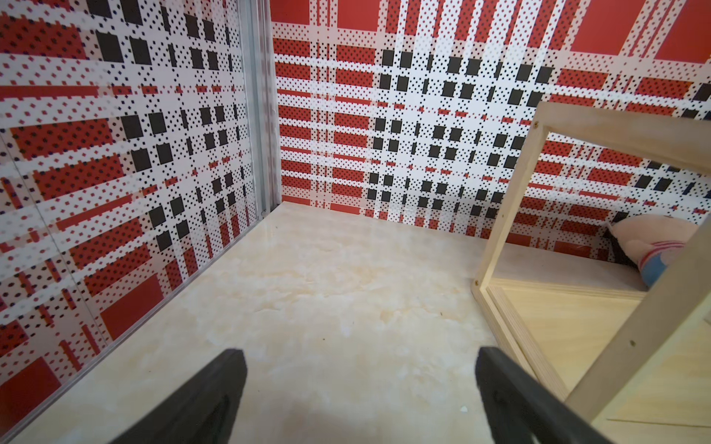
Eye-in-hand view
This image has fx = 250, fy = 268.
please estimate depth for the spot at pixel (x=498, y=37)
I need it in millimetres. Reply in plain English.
Somewhere near 385 mm.

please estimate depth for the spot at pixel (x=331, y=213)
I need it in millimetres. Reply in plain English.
Somewhere near 510 mm.

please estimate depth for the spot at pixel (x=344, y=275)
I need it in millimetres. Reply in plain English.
Somewhere near 354 mm.

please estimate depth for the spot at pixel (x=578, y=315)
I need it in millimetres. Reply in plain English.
Somewhere near 300 mm.

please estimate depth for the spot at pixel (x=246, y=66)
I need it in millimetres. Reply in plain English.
Somewhere near 426 mm.

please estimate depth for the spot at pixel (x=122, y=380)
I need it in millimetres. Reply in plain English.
Somewhere near 213 mm.

